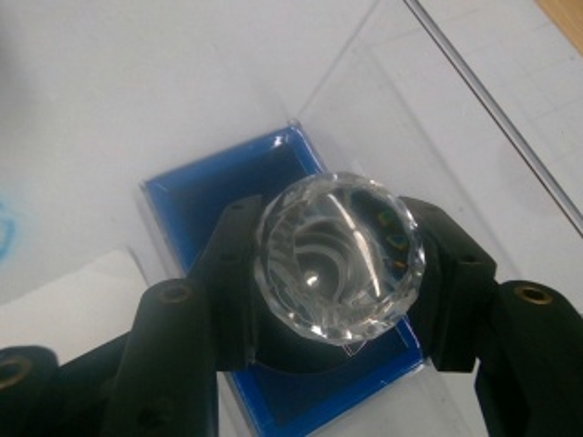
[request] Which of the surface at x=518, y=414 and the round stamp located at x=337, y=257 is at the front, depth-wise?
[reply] the surface at x=518, y=414
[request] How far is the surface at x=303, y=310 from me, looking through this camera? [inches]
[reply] 3.3 in
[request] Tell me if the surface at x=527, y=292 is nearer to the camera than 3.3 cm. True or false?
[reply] false
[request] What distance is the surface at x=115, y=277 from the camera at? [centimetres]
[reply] 18.7 cm
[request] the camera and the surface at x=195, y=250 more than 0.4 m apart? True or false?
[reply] false
